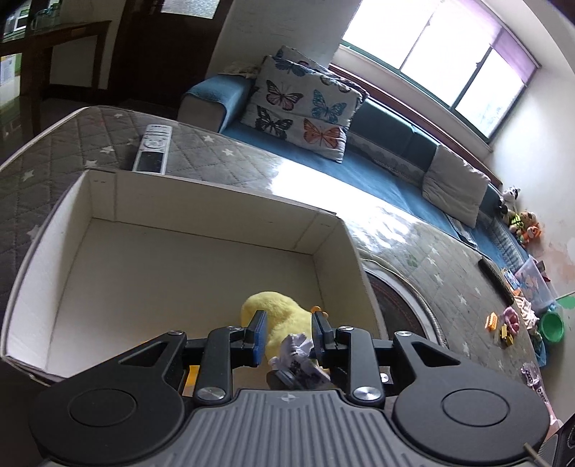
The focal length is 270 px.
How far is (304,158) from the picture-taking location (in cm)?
130.5

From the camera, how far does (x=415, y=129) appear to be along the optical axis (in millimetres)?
1638

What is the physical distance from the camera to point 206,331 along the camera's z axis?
8.62 inches

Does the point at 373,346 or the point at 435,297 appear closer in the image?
the point at 373,346

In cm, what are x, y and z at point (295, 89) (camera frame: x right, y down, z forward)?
(3.2, -89.7, 128.7)

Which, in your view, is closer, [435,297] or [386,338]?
[386,338]

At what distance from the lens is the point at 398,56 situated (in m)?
1.89

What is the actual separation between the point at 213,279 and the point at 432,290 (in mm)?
359

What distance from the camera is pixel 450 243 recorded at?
57.9 cm

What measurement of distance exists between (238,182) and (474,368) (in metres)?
0.38

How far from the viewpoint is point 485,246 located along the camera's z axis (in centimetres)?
167.7

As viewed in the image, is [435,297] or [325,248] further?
[435,297]

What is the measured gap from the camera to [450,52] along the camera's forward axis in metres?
1.73

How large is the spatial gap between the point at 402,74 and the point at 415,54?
0.948 feet

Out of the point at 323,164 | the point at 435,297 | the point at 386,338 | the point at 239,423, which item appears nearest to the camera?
the point at 239,423

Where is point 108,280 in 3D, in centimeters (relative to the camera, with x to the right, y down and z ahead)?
(-16.8, 2.7, 20.4)

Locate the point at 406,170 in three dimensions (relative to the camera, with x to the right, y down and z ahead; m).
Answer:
(0.862, -0.595, 1.771)

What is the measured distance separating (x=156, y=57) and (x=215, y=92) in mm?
1212

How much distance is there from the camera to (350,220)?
1.451 feet

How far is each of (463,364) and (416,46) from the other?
2.90m

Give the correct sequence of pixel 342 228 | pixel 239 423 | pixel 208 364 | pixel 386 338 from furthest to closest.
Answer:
pixel 342 228, pixel 386 338, pixel 208 364, pixel 239 423

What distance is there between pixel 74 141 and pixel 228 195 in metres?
0.33
